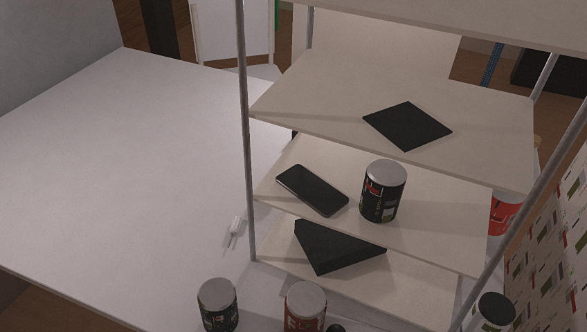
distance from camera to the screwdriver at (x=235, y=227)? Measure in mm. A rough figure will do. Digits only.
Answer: 1014
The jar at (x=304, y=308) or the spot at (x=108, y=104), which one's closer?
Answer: jar at (x=304, y=308)
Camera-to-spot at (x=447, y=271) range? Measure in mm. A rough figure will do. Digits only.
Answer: 948
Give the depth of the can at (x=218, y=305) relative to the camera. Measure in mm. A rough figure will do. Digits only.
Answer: 757
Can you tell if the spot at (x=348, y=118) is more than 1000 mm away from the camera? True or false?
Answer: false
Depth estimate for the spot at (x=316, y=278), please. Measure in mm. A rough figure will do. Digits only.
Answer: 923
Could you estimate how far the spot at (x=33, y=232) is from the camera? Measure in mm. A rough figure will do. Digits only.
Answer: 1009
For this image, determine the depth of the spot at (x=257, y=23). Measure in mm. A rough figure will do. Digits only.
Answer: 2066
